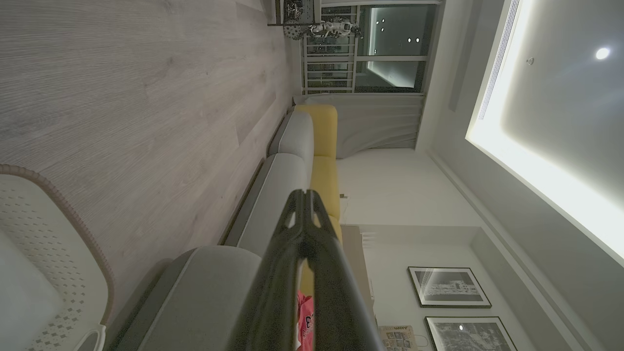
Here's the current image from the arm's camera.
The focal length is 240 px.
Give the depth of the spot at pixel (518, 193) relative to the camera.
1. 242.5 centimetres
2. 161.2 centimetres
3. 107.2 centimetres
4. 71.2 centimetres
1
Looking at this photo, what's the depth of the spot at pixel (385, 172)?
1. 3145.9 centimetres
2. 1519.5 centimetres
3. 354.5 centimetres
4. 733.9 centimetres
3
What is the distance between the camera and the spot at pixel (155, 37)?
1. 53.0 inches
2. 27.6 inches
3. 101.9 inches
2
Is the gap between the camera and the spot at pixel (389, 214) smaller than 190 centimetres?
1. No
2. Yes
1
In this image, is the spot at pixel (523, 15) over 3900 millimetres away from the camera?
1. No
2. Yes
1
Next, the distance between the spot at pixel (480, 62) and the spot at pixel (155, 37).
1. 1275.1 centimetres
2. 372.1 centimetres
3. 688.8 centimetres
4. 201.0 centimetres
2
